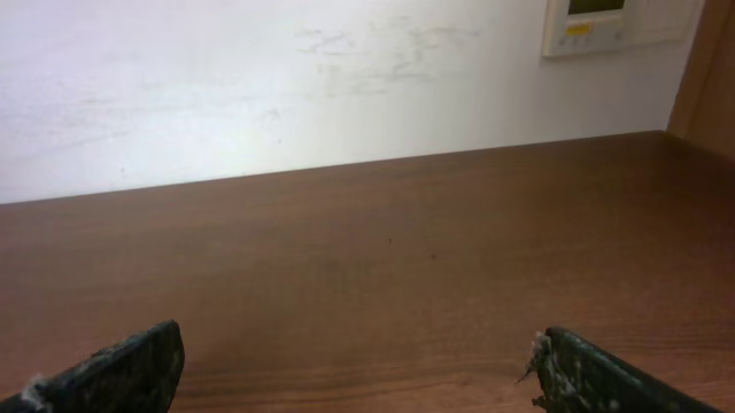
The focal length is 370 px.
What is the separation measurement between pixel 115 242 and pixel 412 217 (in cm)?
38.2

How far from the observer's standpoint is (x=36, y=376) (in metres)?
0.30

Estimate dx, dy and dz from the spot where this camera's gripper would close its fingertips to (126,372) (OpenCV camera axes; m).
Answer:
(-0.046, -0.002, -0.022)

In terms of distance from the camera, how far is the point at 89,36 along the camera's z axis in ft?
1.66

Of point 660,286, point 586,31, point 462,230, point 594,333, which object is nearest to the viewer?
point 594,333

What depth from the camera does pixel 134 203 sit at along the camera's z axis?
0.57 m

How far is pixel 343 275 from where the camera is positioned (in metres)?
0.38

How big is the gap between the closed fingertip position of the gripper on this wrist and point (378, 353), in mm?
215

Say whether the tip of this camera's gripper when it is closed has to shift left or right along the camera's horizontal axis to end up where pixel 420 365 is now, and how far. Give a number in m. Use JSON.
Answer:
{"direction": "right", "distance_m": 0.043}

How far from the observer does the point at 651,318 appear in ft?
0.98

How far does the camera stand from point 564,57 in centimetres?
56.9

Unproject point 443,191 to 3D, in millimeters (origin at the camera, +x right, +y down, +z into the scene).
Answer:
(110, -20, 515)

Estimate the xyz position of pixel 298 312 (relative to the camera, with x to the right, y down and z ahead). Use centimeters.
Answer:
(-6.0, 9.8, 34.0)

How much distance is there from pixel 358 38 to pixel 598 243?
0.41 m

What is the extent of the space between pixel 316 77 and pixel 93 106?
0.34m

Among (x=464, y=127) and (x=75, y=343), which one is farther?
(x=464, y=127)

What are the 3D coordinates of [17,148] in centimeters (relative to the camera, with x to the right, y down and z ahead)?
(-53.7, -8.8, 57.2)

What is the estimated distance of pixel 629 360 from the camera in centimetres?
26.8

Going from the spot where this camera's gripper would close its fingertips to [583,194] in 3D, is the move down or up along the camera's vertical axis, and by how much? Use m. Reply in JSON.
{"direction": "up", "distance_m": 0.049}

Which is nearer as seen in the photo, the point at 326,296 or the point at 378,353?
the point at 378,353

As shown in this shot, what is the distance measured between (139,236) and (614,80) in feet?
2.44

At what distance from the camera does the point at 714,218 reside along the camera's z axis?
408 mm

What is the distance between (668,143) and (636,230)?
0.29m

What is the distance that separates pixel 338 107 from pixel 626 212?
1.348ft

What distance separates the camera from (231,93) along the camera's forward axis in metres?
0.56

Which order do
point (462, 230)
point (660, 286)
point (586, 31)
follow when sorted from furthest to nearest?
1. point (586, 31)
2. point (462, 230)
3. point (660, 286)

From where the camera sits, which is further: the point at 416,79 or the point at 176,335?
the point at 416,79
